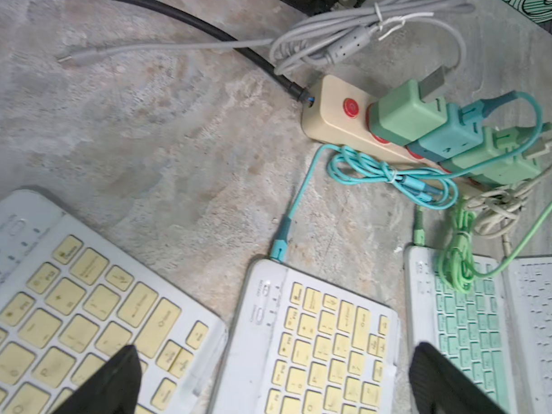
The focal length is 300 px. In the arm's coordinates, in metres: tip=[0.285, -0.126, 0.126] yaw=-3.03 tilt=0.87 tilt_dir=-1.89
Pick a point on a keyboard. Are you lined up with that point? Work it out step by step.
Keyboard: at (304, 386)
Where the gripper would land if lowered vertically: (195, 315)
Gap right in the image ≈ 0.080 m
Gap up in the image ≈ -0.048 m
Image right, in the arm's axes = (cos(yaw), sin(yaw)) = (cos(-3.03), sin(-3.03)) = (-0.994, -0.111)
Image up, in the arm's axes = (-sin(yaw), cos(yaw)) = (0.111, -0.994)
Move = gap right × image right + gap up × image up = 0.080 × (-0.994, -0.111) + (-0.048) × (0.111, -0.994) = (-0.085, 0.039) m
Target = tip + move = (0.285, -0.126) + (-0.085, 0.039) = (0.200, -0.087) m
Length of the move = √((-0.085)² + 0.039²) = 0.094 m
Lined up (within 0.02 m)? 0.094 ≥ 0.02, so no
